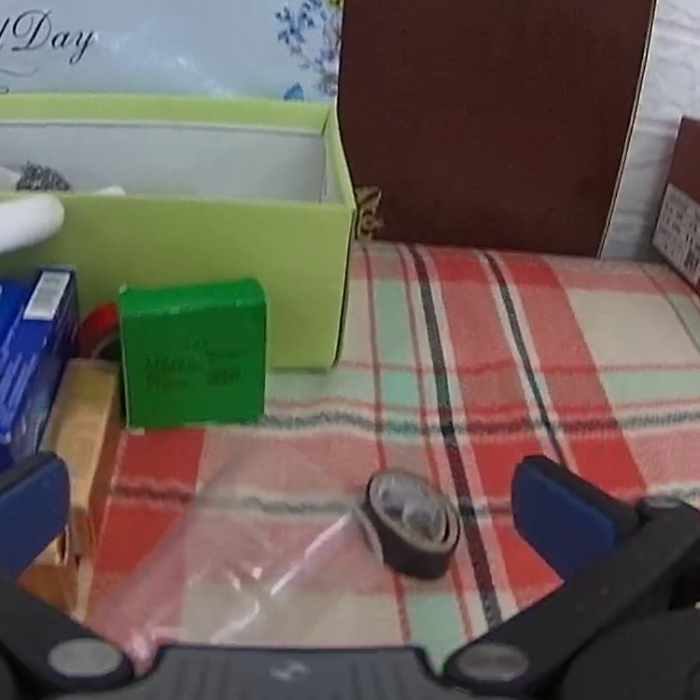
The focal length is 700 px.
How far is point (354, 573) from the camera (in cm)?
24.1
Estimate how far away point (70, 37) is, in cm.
40.2
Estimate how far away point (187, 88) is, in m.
0.420
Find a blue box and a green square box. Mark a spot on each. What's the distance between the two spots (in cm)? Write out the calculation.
Blue box: at (3, 428), depth ≈ 21.2 cm
Green square box: at (189, 344), depth ≈ 28.0 cm
Gap in the image plane ≈ 5.9 cm
Depth gap = 28.0 − 21.2 = 6.8 cm
Distance = √(gap in the image plane² + depth gap²) = √(5.9² + 6.8²) = 9.0 cm
